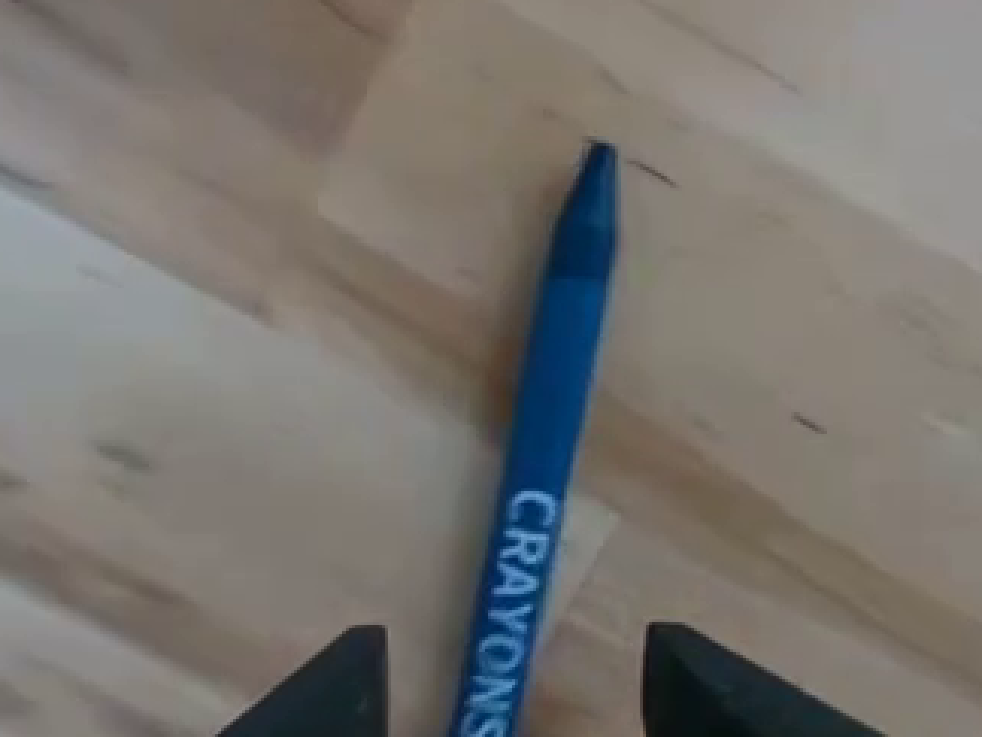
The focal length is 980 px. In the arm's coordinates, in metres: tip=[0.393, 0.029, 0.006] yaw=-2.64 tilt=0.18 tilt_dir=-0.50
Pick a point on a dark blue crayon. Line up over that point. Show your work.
Dark blue crayon: pixel (525, 495)
Where the gripper would land: (531, 642)
Error right in the picture ~ -0.001 m
Error up in the picture ~ 0.017 m
Picture right, in the arm's axes = (cos(yaw), sin(yaw)) = (cos(-2.64), sin(-2.64)) = (-0.877, -0.481)
Picture up, in the arm's axes = (-sin(yaw), cos(yaw)) = (0.481, -0.877)
Move = error right * picture right + error up * picture up = -0.001 * (-0.877, -0.481) + 0.017 * (0.481, -0.877) = (0.009, -0.014) m
New position = tip + move = (0.393, 0.029) + (0.009, -0.014) = (0.402, 0.015) m
Distance to move = sqrt(0.009**2 + (-0.014)**2) = 0.017 m
Lined up to begin with (within 0.02 m)? 0.017 < 0.02, so yes
